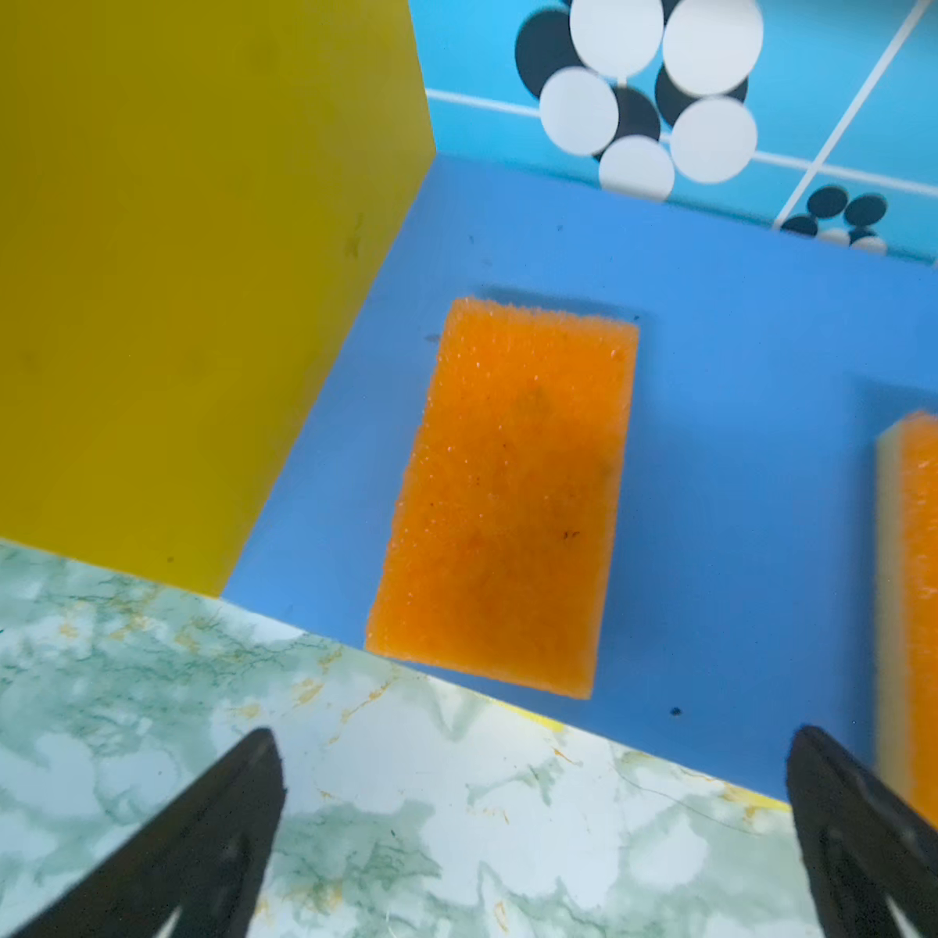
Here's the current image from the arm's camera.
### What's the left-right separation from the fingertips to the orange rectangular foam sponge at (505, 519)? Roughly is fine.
5 millimeters to the left, more or less.

